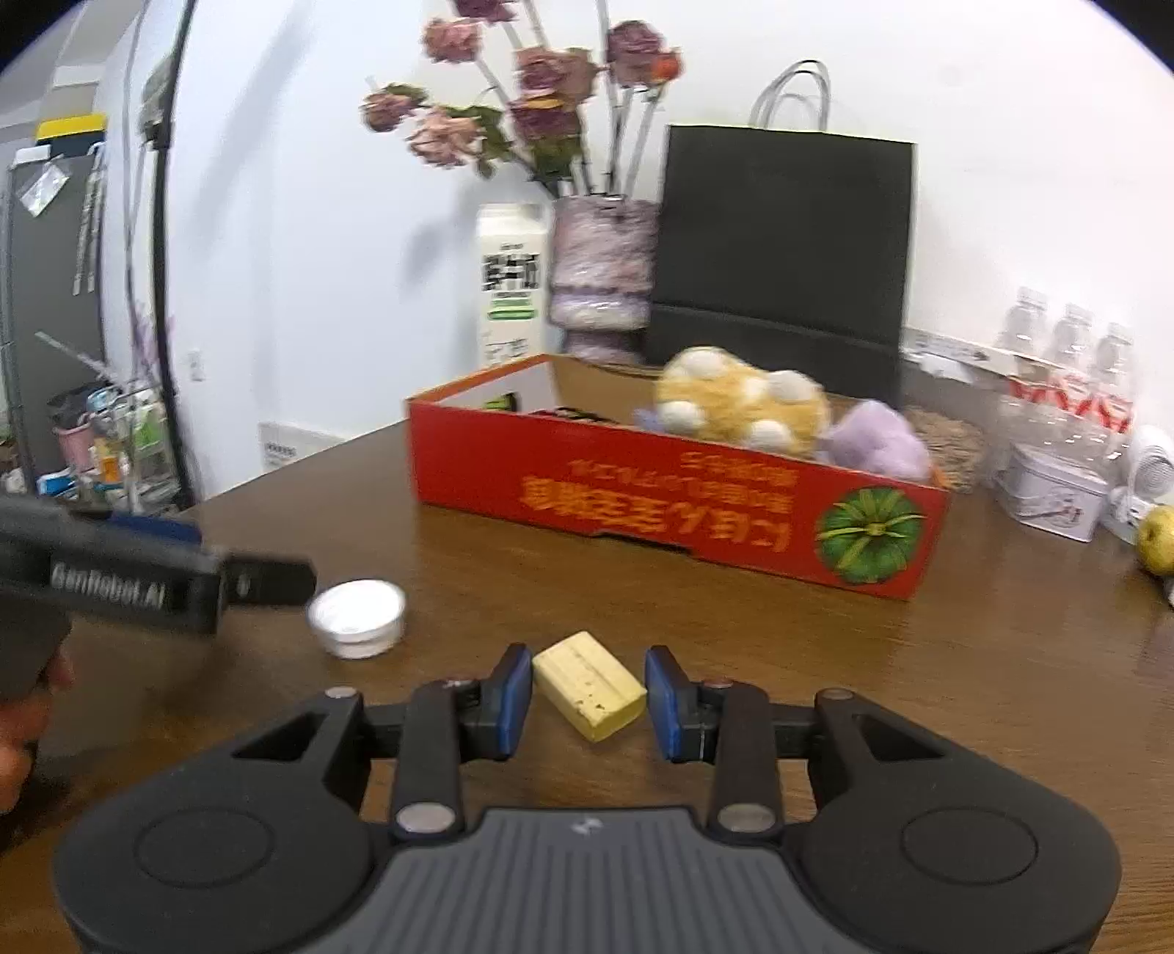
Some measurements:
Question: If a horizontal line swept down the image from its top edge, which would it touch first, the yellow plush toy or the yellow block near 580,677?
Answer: the yellow plush toy

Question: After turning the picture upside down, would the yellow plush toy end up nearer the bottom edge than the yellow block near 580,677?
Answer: yes

